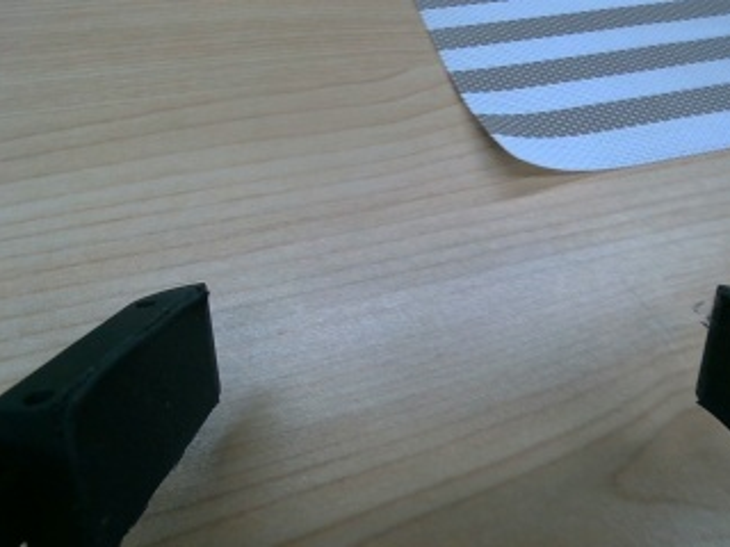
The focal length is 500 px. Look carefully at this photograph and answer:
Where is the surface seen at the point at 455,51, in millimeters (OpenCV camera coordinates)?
(30, -73, 161)

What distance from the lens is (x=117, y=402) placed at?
64mm

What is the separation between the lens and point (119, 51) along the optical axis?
16.2 cm

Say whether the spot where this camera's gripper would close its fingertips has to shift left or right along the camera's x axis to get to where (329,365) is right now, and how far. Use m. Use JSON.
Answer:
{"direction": "left", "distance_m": 0.027}

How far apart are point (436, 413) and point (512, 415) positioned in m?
0.016

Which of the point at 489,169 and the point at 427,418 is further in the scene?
the point at 489,169

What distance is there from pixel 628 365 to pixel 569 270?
27 millimetres

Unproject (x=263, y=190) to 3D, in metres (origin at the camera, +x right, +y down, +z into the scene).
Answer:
(-0.027, -0.022, 0.134)

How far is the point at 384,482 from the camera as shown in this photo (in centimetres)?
9.9

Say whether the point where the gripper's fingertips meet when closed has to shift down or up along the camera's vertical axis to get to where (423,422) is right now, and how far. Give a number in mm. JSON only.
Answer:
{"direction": "down", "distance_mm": 24}

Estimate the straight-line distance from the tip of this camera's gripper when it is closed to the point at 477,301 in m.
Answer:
0.010

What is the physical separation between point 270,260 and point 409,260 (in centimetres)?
3.4

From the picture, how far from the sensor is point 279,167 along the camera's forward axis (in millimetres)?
138

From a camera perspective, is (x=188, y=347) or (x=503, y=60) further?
(x=503, y=60)

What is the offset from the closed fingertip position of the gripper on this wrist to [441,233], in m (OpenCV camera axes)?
(0.001, -0.018, 0.015)

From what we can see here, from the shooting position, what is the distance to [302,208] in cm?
13.1

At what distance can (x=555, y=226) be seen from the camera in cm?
12.8

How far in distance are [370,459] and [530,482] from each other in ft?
0.108

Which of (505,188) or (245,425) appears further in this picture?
(505,188)

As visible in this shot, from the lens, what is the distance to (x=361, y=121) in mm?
146

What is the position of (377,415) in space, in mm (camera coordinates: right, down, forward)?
(3, 30, 105)

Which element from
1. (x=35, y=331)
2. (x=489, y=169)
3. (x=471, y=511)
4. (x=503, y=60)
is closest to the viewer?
(x=471, y=511)

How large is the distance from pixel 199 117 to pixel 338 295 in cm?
7.1

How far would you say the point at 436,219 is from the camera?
5.08 inches

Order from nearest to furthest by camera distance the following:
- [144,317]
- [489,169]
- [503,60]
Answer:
1. [144,317]
2. [489,169]
3. [503,60]

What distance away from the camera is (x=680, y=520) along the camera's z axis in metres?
0.093

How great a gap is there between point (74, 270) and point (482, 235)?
0.100 meters
